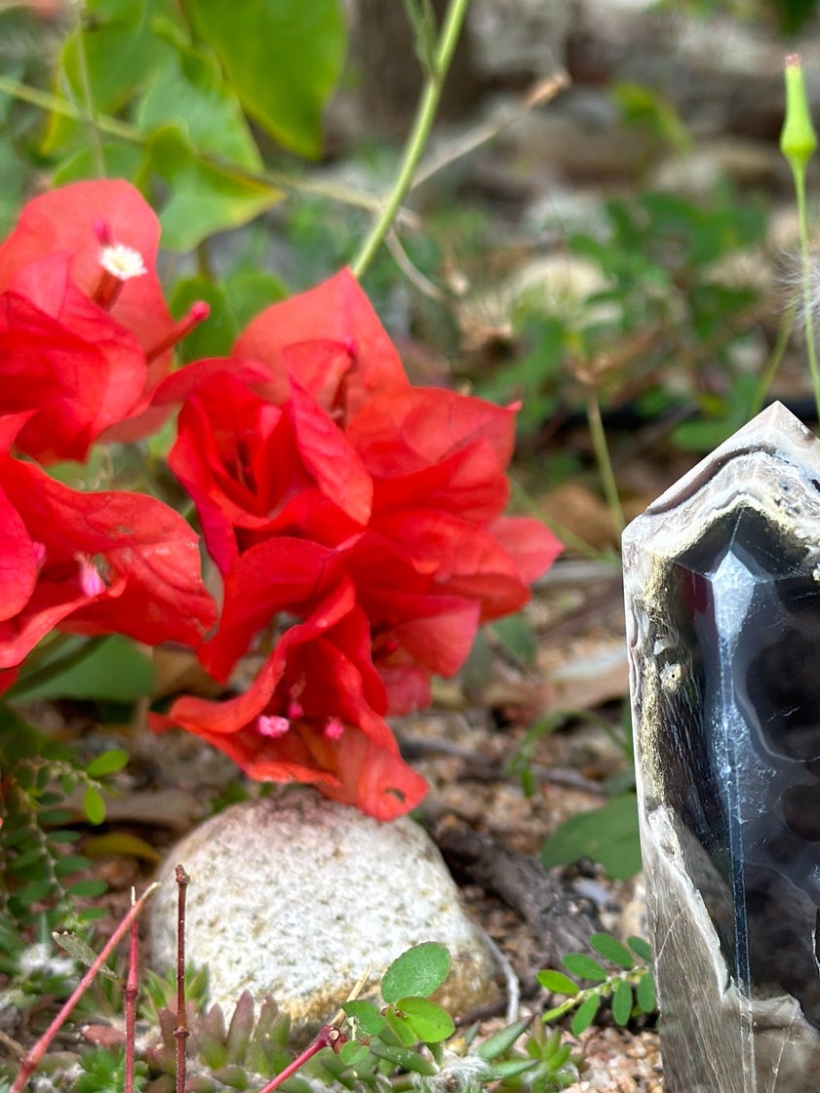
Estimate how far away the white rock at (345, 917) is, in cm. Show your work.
Edges: (150, 959), (496, 959)
Actual size ≈ 4.0 cm
Size in the image = 496 - 150 = 346 px
Focal length ≈ 4900 px
Depth = focal length · actual size / size in the image = 4900 · 4.0 / 346 = 56.6 cm
